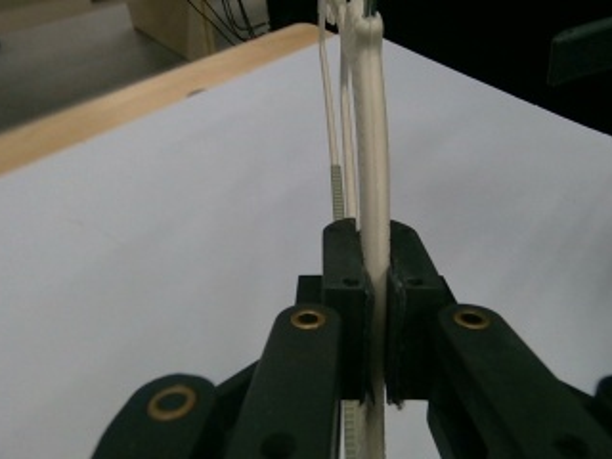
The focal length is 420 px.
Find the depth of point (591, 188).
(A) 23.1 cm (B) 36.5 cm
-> (B) 36.5 cm
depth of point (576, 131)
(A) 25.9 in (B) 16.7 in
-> (B) 16.7 in
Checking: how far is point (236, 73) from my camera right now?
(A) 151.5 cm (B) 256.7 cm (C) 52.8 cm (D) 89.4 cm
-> (C) 52.8 cm
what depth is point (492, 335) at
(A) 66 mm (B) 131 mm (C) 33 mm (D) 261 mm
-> (A) 66 mm
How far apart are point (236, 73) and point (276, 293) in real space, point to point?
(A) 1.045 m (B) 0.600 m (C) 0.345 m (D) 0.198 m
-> (C) 0.345 m
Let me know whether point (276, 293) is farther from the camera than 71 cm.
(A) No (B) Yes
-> (A) No
